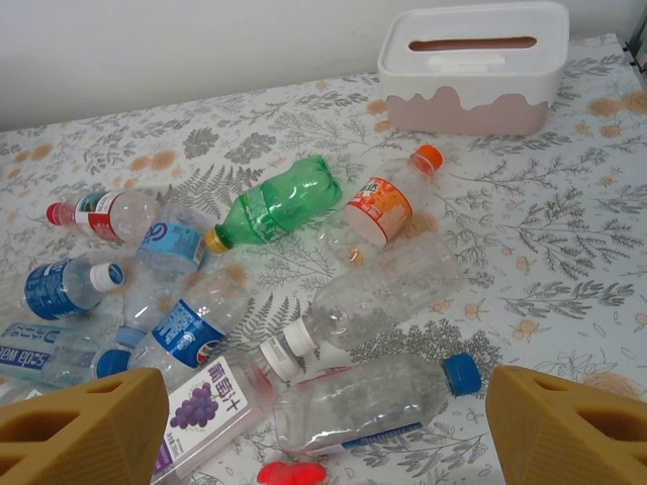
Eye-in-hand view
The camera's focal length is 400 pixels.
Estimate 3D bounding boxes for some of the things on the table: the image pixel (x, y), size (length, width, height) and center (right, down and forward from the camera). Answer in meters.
- clear plastic bottle: [375, 400], [0.161, 0.055, 0.049], [0.043, 0.130, 0.320] m
- clear plastic bottle: [365, 302], [0.161, 0.055, 0.054], [0.043, 0.054, 0.364] m
- green plastic bottle: [271, 209], [0.155, 0.048, 0.062], [-0.056, -0.028, 0.439] m

